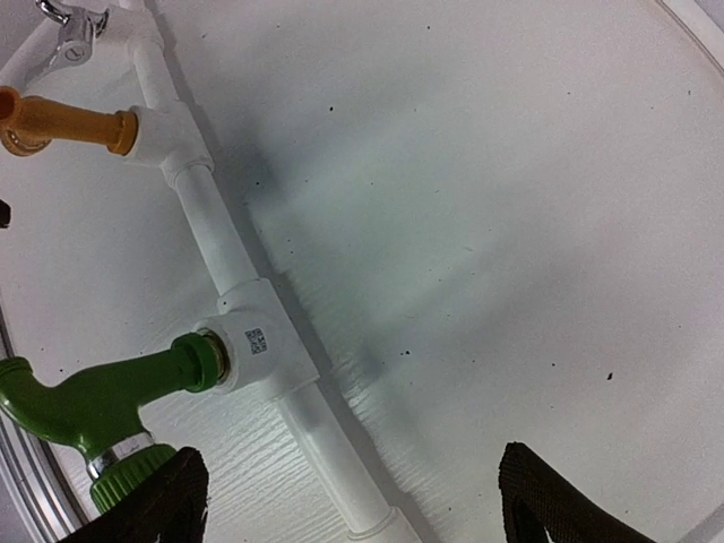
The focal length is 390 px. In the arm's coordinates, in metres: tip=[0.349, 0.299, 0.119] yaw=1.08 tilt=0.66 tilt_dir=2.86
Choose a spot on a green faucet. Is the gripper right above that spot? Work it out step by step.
Green faucet: pixel (86, 413)
Spot straight below the gripper: (391, 400)
Error right in the picture ≈ -0.095 m
Error up in the picture ≈ 0.005 m (as if seen from straight overhead; perspective puts the point's pixel below the landing spot)
Picture right, in the arm's axes = (cos(yaw), sin(yaw)) = (cos(1.08), sin(1.08)) = (0.471, 0.882)
Picture up, in the arm's axes = (-sin(yaw), cos(yaw)) = (-0.882, 0.471)
Move = error right × picture right + error up × picture up = -0.095 × (0.471, 0.882) + 0.005 × (-0.882, 0.471) = (-0.049, -0.081) m
Target = tip + move = (0.349, 0.299) + (-0.049, -0.081) = (0.300, 0.218) m
Length of the move = √((-0.049)² + (-0.081)²) = 0.095 m
Lined up (within 0.02 m)? 0.095 ≥ 0.02, so no
